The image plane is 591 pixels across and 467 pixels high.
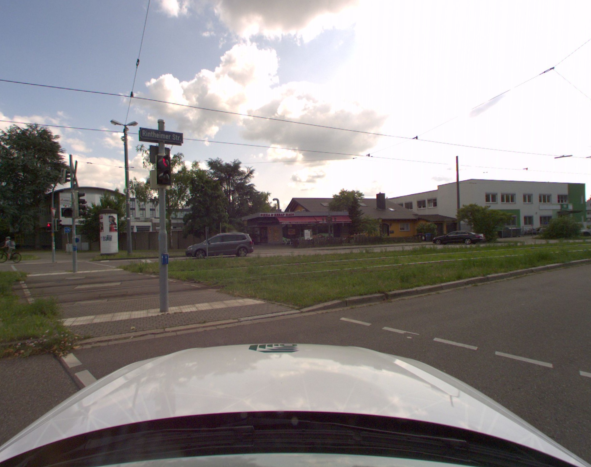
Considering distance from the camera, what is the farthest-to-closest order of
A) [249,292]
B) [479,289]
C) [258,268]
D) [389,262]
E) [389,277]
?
[389,262]
[258,268]
[389,277]
[479,289]
[249,292]

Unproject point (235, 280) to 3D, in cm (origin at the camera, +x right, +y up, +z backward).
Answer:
(-187, -144, -895)

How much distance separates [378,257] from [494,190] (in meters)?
45.2

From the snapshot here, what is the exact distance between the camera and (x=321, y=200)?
49918 millimetres

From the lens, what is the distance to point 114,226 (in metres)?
25.2

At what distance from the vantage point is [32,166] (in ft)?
120

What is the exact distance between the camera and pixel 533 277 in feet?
29.7

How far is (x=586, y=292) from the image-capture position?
7.25 m

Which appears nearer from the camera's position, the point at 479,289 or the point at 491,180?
the point at 479,289

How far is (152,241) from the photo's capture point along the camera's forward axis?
3609 centimetres

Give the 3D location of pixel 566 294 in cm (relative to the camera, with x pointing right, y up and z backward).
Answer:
(587, -132, -704)

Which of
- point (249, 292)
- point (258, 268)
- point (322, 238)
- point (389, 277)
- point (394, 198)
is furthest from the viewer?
point (394, 198)

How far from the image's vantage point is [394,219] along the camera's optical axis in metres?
45.7

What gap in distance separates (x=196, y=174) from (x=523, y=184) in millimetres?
54341

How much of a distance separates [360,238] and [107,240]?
26.3m

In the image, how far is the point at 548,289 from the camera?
7.54 meters

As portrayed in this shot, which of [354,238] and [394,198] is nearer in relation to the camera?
[354,238]

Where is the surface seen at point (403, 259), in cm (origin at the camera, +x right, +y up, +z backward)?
(526, -129, -1511)

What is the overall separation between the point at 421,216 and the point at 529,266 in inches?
1547

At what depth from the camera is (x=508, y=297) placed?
663 cm

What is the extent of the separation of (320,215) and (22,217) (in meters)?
39.2

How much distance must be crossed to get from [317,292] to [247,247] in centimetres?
1477
